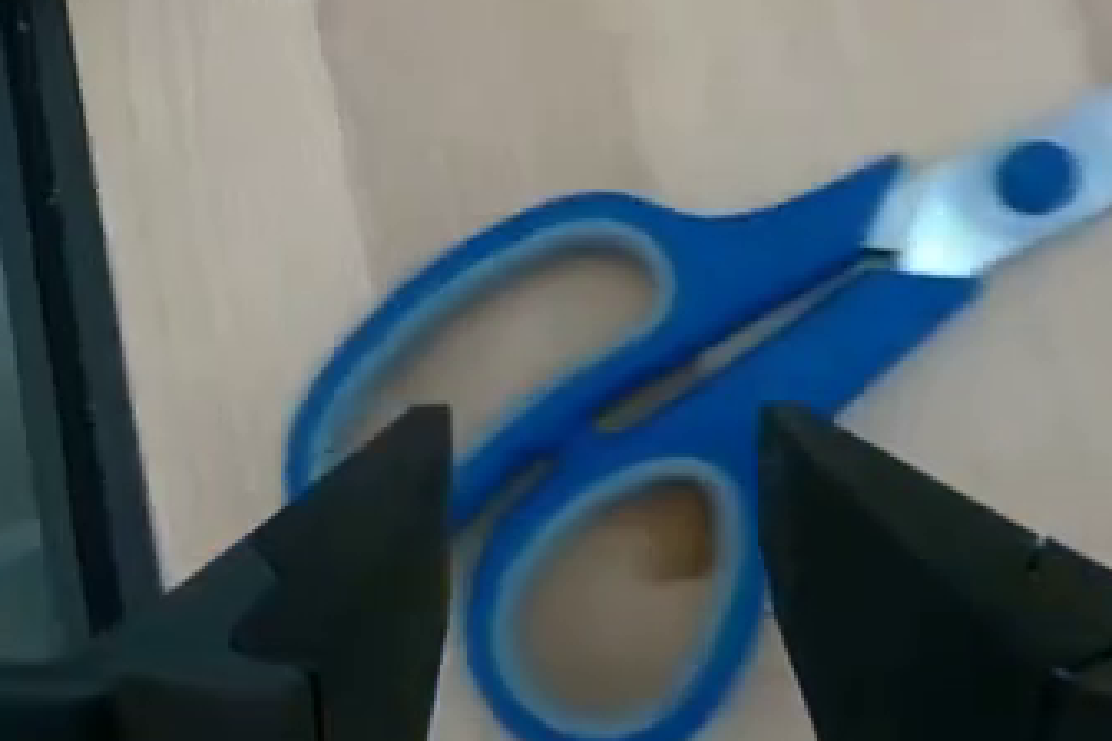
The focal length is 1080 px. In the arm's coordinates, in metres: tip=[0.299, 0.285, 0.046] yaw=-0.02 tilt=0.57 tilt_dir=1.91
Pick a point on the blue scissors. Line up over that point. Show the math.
Blue scissors: pixel (762, 375)
Where the gripper would land: (638, 442)
Gap right in the picture: about 0.018 m
Gap up in the picture: about 0.009 m
Picture right, in the arm's axes = (cos(yaw), sin(yaw)) = (cos(-0.02), sin(-0.02)) = (1.000, -0.020)
Picture up, in the arm's axes = (-sin(yaw), cos(yaw)) = (0.020, 1.000)
Move = gap right * picture right + gap up * picture up = 0.018 * (1.000, -0.020) + 0.009 * (0.020, 1.000) = (0.018, 0.009) m
Target = tip + move = (0.299, 0.285) + (0.018, 0.009) = (0.317, 0.294) m
Distance to move = sqrt(0.018^2 + 0.009^2) = 0.02012 m
Lined up before the move (within 0.02 m)? 0.02012 >= 0.02, so no
